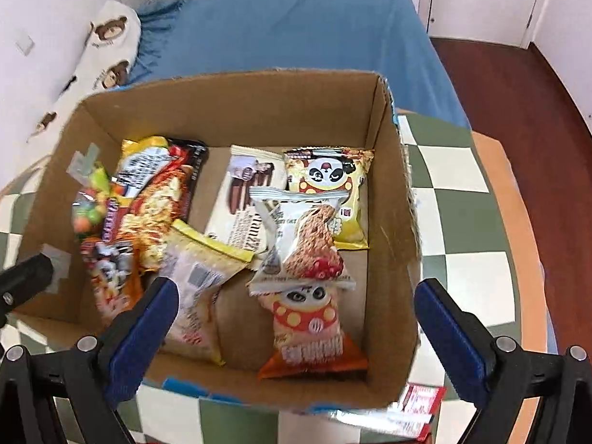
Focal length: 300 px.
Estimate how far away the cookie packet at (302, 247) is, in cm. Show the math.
Actual size ~ 8.0 cm
Opposite edges: (302, 193), (302, 286)
Size in the image = 286 - 193 = 93 px
Depth = focal length * actual size / size in the image = 300 * 8.0 / 93 = 25.8 cm
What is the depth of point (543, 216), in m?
0.936
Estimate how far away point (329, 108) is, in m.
0.286
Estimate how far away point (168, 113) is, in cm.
30.5
